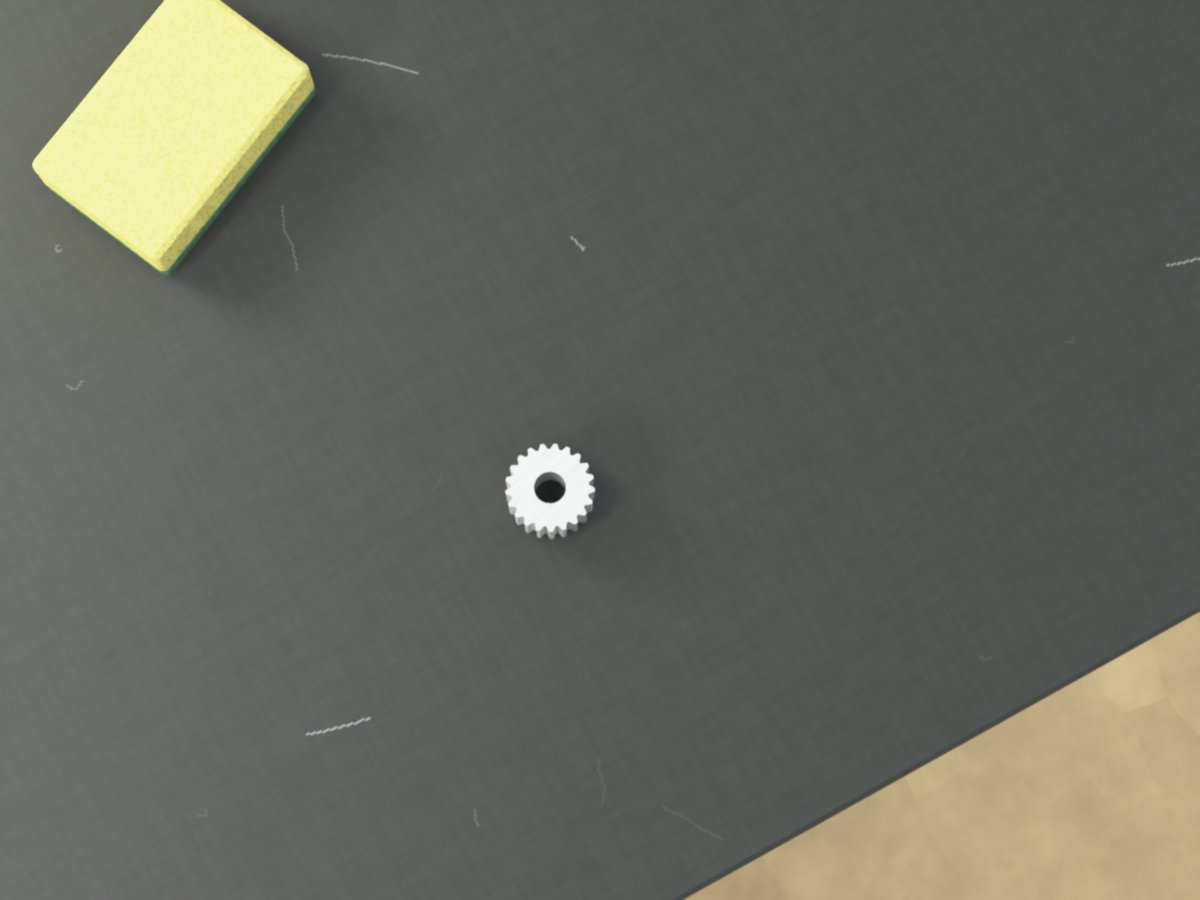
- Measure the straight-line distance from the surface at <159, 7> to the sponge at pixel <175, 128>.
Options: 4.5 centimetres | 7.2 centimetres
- 4.5 centimetres
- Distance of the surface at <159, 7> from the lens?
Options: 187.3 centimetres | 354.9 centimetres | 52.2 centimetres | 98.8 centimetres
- 98.8 centimetres
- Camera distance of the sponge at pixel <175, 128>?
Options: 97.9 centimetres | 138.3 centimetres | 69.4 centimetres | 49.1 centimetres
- 97.9 centimetres
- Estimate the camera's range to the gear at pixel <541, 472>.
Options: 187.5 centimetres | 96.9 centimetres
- 96.9 centimetres
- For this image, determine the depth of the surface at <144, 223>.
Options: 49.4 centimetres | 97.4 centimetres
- 97.4 centimetres
